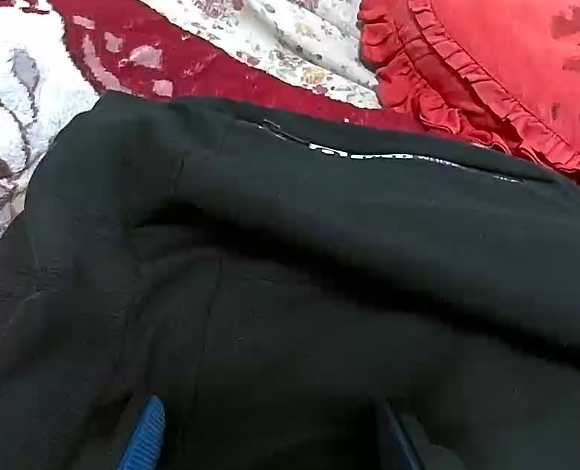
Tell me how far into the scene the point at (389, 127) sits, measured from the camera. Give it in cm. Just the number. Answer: 31.4
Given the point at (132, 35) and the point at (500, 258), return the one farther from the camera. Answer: point at (132, 35)
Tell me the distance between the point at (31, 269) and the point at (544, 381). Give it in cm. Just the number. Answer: 16.1
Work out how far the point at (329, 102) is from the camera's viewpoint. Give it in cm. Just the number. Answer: 35.4
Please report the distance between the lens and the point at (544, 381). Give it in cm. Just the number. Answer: 11.8
